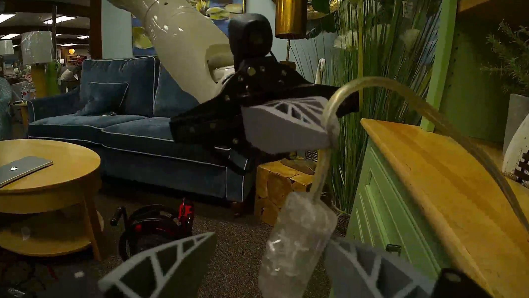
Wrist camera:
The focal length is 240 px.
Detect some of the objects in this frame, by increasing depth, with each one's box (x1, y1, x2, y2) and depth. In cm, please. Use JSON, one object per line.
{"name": "white flower", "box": [400, 28, 420, 50], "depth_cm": 88.8}
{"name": "white flower", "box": [333, 30, 358, 51], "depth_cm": 106.8}
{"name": "wooden box", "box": [255, 161, 314, 226], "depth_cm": 141.4}
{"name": "blue sofa", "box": [28, 57, 254, 202], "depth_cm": 149.0}

